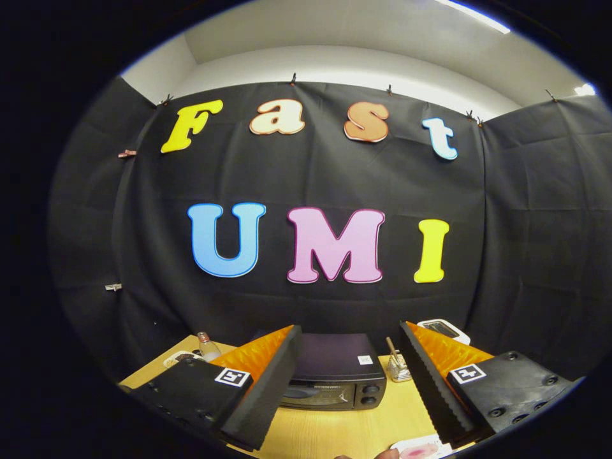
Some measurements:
### Let me know the depth of the spot at x=245, y=166.
78.9cm

### From where this photo was taken, how far away is the spot at x=286, y=289?
77.2cm

### Is the spot at x=397, y=173 less than 200cm away from where the picture was taken? (yes/no)
yes

### Tell me the distance from the viewpoint to the spot at x=241, y=297.
77.9cm

### I want to know how far the spot at x=387, y=114 is from the spot at x=241, y=297.
109.1cm

### Please tell me the depth of the spot at x=429, y=306 as seen from the camera.
74.6cm

